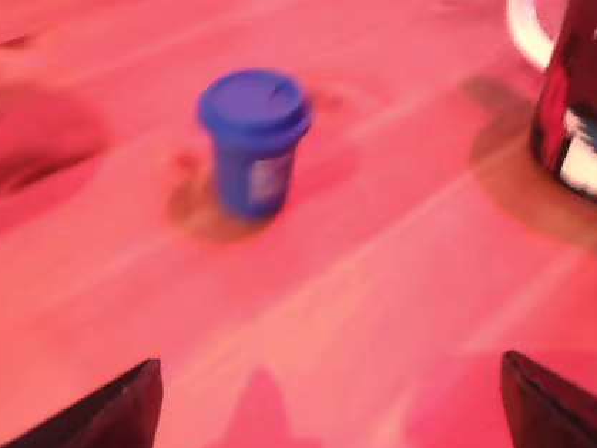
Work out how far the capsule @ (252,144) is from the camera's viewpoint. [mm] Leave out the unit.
187

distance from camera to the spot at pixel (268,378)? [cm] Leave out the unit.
17.5

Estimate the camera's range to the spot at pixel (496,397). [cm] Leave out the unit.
17.5

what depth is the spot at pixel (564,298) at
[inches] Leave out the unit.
7.9

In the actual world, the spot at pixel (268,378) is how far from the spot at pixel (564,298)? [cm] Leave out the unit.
9.7

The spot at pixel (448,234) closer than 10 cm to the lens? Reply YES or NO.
NO

